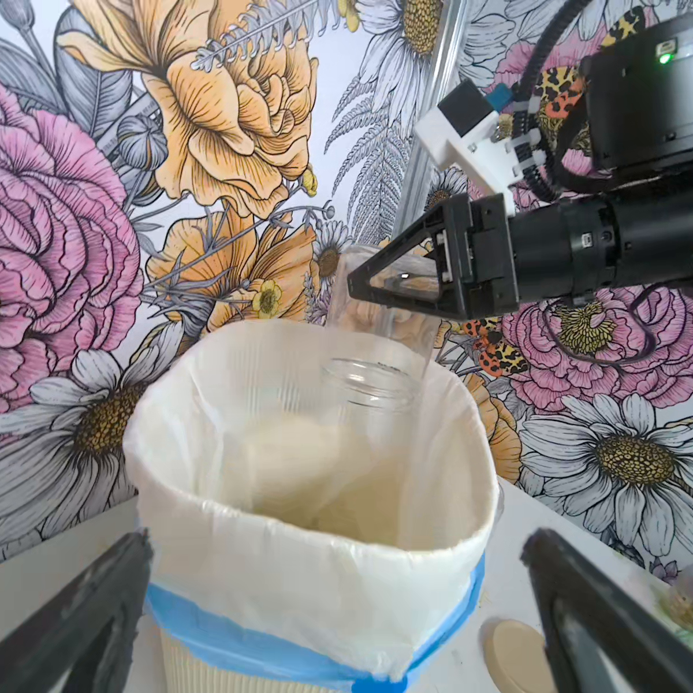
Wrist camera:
Please state the horizontal and vertical adjustment that aligns the gripper's axis with the cream ribbed bin at pixel (312,570). In centimeters, please. Answer in a sentence.
Move 1.6 cm to the left and 10.1 cm down to align with the cream ribbed bin at pixel (312,570).
What's the z-distance of the cream ribbed bin at pixel (312,570) from the camera? In centimeters, please. Tell me briefly.
Close to 19.8 cm.
